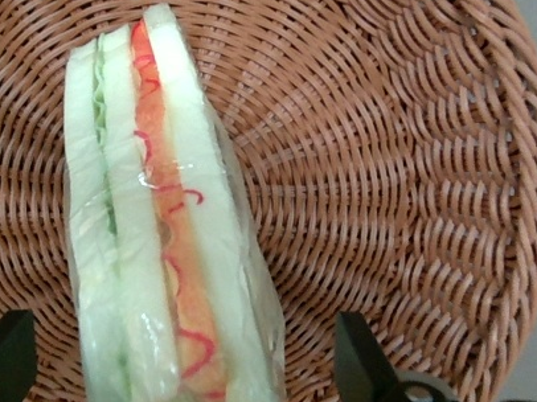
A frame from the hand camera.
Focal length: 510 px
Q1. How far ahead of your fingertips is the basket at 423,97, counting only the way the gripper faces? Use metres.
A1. Around 0.065 m forward.

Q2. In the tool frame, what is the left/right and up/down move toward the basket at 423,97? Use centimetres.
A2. Move 9.6 cm right and 6.8 cm up.

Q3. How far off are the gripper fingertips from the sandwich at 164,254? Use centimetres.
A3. About 3.7 cm straight-line.

